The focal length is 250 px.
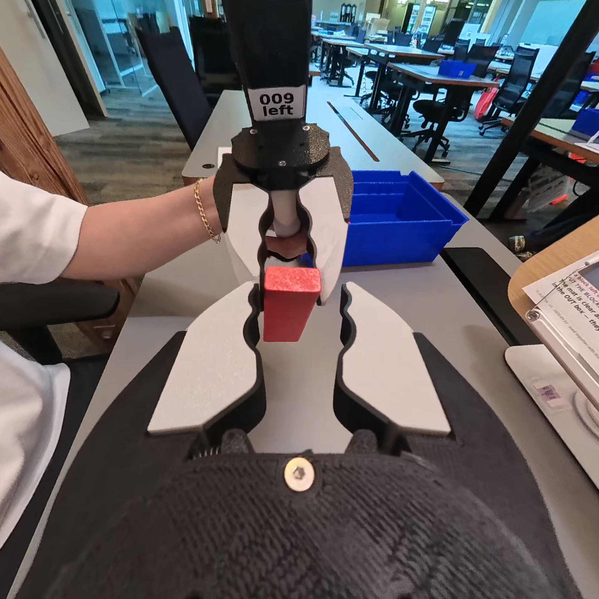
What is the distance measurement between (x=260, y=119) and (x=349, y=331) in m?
0.185

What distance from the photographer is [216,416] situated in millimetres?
64

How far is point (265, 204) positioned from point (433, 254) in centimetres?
44.4

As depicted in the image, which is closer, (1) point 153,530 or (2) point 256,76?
(1) point 153,530

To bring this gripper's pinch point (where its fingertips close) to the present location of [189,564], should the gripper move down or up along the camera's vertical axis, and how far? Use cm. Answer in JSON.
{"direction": "down", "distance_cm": 4.9}

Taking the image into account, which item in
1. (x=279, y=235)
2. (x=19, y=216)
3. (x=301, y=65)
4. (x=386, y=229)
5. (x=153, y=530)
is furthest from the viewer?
(x=386, y=229)

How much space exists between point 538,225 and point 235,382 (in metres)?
3.053

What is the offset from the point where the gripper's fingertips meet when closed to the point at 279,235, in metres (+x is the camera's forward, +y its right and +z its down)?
(0.081, -0.019, -0.050)

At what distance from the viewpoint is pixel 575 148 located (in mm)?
1303

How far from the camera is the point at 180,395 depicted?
69mm

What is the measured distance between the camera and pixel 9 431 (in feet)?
0.859

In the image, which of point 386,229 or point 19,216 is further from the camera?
point 386,229

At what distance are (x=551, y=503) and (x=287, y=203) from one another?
398 millimetres

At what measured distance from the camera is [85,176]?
2.193 metres

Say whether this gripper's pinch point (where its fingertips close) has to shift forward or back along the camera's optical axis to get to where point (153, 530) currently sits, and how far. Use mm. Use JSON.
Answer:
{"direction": "back", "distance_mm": 102}

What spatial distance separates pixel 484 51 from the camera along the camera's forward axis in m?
2.826

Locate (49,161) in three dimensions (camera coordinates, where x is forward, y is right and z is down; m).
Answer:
(0.631, -0.628, -0.346)

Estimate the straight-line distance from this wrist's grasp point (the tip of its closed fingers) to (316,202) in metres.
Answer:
0.062

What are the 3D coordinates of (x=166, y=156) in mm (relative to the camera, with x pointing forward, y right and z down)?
(2615, -1381, -1485)

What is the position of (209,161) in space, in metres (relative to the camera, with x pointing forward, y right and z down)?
(0.737, -0.264, -0.406)

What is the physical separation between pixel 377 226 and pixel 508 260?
0.350m

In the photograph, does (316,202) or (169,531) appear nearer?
(169,531)

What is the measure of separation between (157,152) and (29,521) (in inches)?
127.85

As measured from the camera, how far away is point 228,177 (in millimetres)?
179

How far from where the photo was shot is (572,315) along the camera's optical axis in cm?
27.1

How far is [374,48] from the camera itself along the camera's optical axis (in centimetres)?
351.3

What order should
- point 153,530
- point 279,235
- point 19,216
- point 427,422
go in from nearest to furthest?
point 153,530 < point 427,422 < point 279,235 < point 19,216
